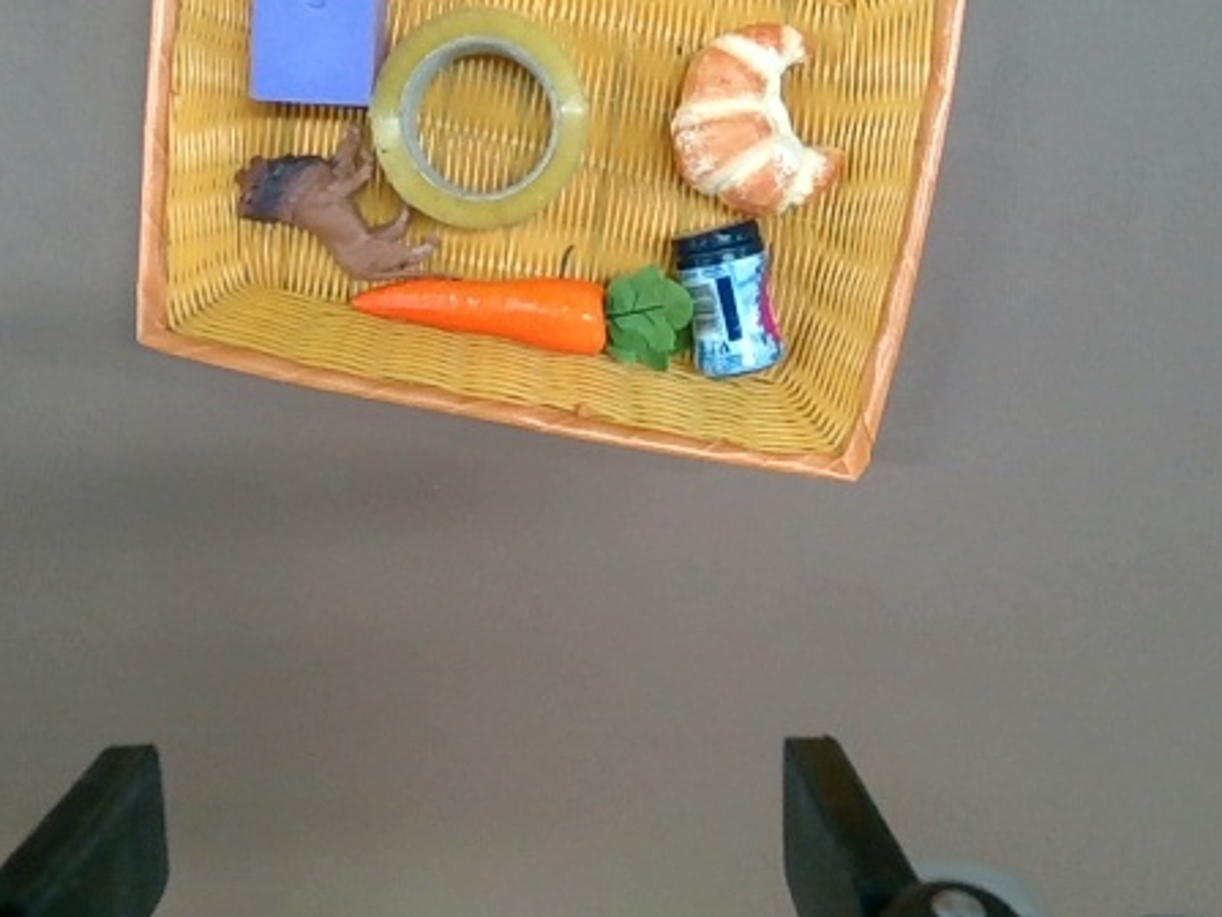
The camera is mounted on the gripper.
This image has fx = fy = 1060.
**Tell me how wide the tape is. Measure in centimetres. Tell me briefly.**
11 centimeters or so.

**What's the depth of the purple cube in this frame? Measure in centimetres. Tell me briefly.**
Maybe 51 centimeters.

